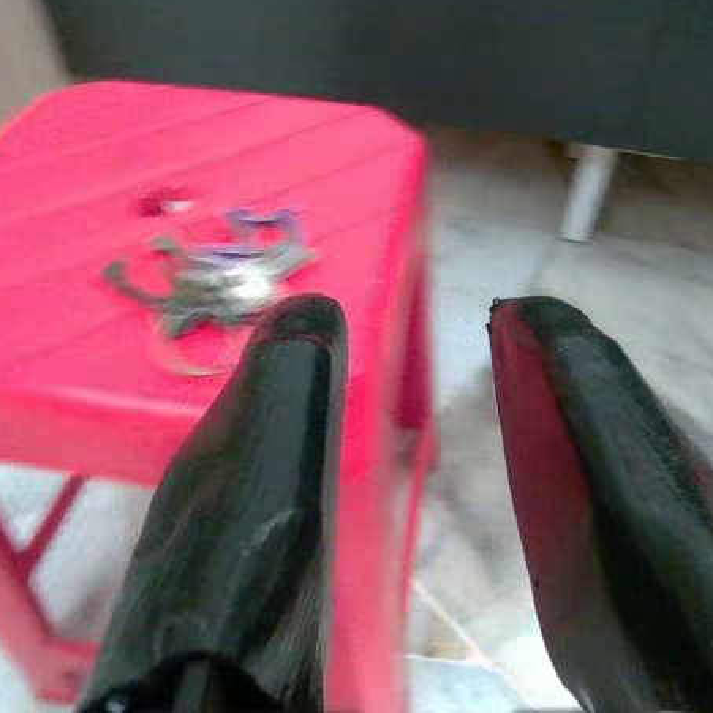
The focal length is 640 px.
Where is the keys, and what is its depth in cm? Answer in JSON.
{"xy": [212, 279], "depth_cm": 28.2}
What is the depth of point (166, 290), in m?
0.286
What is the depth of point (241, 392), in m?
0.069
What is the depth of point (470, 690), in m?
0.578
